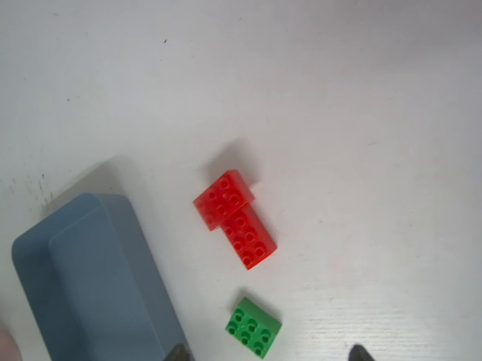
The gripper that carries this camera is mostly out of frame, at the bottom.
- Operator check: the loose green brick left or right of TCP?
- Left, as far as I can tell.
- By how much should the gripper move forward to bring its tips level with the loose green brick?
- 13 cm or so.
